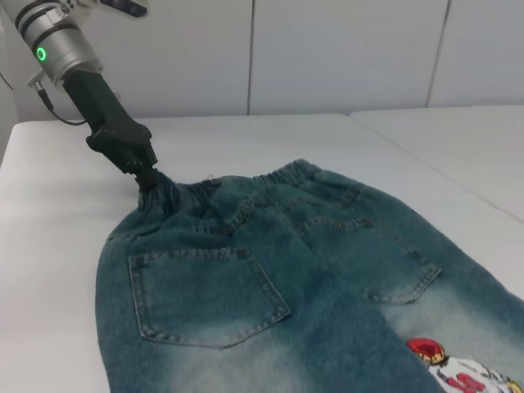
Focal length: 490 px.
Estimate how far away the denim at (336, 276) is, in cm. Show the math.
True size ≈ 37.0 cm
Endpoints: (97, 277), (491, 276)
Size in pixels = √((491 − 97)² + (277 − 276)²) = 394 px
Distance = focal length × true size / size in pixels = 490 × 37.0 / 394 = 46.0 cm
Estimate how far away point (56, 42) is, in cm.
53.8
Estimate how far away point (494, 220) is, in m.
0.61
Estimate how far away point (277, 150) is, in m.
0.79
